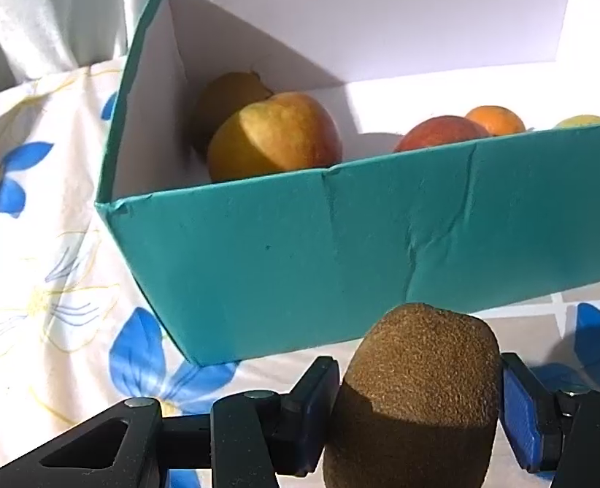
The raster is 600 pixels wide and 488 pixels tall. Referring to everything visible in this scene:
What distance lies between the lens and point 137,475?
7.5cm

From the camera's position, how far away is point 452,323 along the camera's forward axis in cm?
12.7

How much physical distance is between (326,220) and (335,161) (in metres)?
0.09

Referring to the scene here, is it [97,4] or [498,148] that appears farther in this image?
[97,4]

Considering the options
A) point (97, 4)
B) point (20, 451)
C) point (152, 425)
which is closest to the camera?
point (152, 425)

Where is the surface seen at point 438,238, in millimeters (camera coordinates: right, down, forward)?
(51, -2, 200)

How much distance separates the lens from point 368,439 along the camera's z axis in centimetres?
11.6

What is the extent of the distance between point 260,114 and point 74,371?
159 millimetres

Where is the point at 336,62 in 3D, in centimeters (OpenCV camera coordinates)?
(2.3, -12.5, 36.5)

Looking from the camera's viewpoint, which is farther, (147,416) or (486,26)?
(486,26)

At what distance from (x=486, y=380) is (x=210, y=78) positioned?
30.5 centimetres

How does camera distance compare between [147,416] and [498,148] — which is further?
[498,148]

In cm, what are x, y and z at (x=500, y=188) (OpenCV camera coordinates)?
(7.0, -2.0, 18.3)

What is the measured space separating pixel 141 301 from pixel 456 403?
0.20 meters

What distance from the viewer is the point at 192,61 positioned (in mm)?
351

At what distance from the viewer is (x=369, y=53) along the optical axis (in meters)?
0.36

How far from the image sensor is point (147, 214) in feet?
0.57

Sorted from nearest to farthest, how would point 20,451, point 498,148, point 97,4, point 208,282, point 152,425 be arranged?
point 152,425
point 498,148
point 208,282
point 20,451
point 97,4

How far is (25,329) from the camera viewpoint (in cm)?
27.9

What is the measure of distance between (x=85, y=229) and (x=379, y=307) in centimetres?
19.6

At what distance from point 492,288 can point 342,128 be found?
159mm

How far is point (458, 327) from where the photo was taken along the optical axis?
0.416 feet

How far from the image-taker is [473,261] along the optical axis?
0.706 ft
